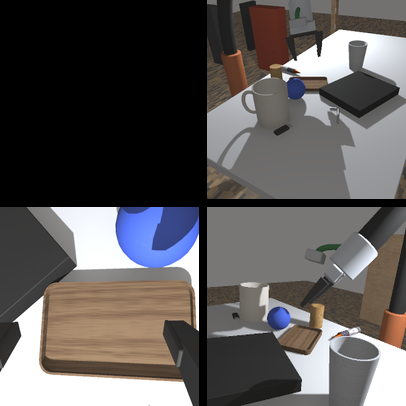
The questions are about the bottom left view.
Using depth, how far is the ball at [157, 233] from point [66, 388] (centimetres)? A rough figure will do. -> 16
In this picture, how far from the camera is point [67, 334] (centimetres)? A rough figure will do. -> 20
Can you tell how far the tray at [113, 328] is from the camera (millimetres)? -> 196
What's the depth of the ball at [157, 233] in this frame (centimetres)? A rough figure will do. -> 14
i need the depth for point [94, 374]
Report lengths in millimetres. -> 185
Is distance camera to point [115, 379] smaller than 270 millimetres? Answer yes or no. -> yes
